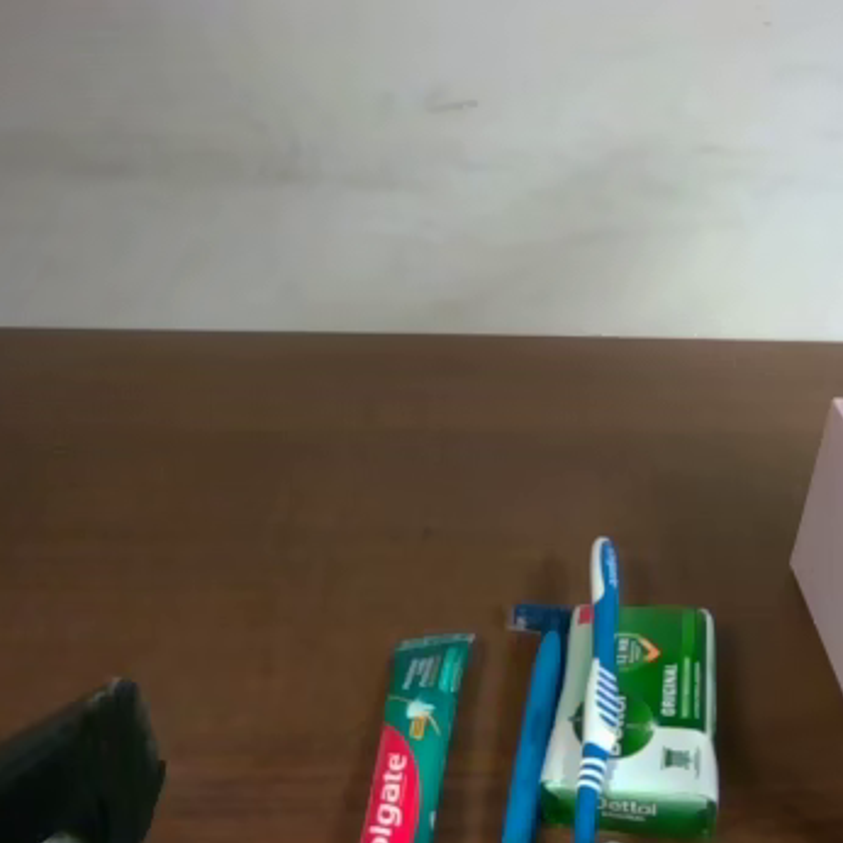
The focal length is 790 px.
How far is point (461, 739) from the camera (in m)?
0.295
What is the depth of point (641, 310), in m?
0.619
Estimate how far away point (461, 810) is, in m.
0.269
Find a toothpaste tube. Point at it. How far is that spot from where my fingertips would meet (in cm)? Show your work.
Where the fingertips would meet: at (534, 721), depth ≈ 9.5 cm
Toothpaste tube: at (430, 659), depth ≈ 31.1 cm
Ahead = object depth - fingertip depth = 31.1 - 9.5 = 21.6 cm
Right of the fingertips ≈ -4.3 cm
Down from the fingertips ≈ 5.2 cm
Straight-line distance = sqrt(ahead^2 + right^2 + down^2) = sqrt(21.6^2 + (-4.3)^2 + 5.2^2) = 22.6 cm
